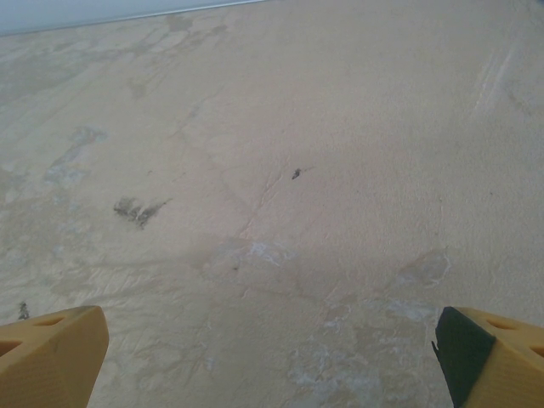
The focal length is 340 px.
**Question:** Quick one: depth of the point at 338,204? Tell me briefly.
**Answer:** Estimated at 187 millimeters.

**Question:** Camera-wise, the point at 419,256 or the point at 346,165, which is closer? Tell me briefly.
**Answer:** The point at 419,256 is closest.

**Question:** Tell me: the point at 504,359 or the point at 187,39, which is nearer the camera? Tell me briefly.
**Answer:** It's the point at 504,359.

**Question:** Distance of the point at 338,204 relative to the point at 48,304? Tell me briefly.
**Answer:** Looks like 162 millimeters.

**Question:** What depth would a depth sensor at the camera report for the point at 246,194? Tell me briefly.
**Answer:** Depth: 199 millimeters.

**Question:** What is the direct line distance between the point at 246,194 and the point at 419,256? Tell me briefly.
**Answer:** The distance is about 99 millimeters.

